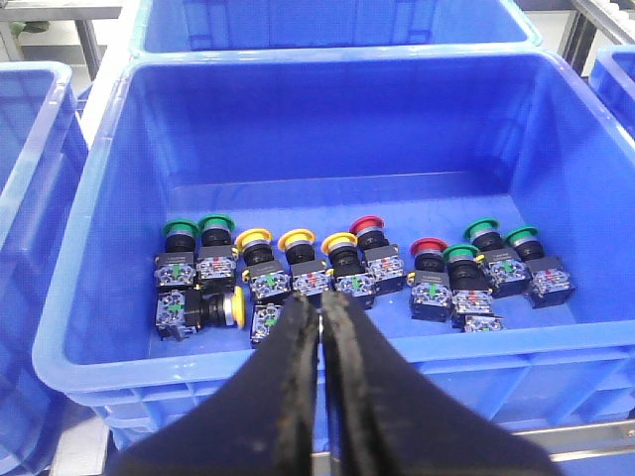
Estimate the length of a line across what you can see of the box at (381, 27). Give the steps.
Real size ≈ 42.8 cm
Edge pixels: (135, 27), (534, 27)
Size in pixels = 534 − 135 = 399 px
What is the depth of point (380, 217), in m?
0.554
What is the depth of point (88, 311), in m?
0.308
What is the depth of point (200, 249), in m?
0.475
